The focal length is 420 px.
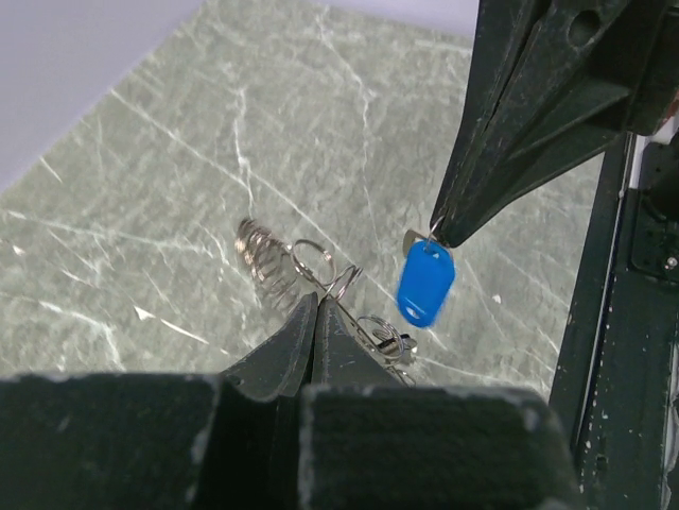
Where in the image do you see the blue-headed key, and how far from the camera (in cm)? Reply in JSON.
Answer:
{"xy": [427, 283], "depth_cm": 16.8}

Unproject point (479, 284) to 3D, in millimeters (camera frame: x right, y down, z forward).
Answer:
(154, 29, 454)

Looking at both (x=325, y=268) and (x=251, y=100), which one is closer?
(x=325, y=268)

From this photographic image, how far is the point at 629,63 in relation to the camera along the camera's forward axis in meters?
0.132

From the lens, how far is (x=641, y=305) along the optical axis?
1.410 ft

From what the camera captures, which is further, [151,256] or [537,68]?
[151,256]

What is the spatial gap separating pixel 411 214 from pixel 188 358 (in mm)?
299

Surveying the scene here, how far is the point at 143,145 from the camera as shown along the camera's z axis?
58.0 centimetres

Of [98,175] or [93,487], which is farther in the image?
[98,175]

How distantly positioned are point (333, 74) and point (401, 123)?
14.5 centimetres

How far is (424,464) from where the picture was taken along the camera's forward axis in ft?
0.097

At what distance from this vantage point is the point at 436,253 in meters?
0.162

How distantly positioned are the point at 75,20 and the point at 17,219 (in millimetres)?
282

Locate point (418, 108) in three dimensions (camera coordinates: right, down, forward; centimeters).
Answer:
(11.5, -21.2, 59.0)

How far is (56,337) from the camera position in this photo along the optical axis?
44.7cm

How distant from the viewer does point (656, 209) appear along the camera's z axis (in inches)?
18.59

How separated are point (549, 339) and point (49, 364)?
1.704 ft

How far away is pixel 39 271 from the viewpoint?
1.601 ft
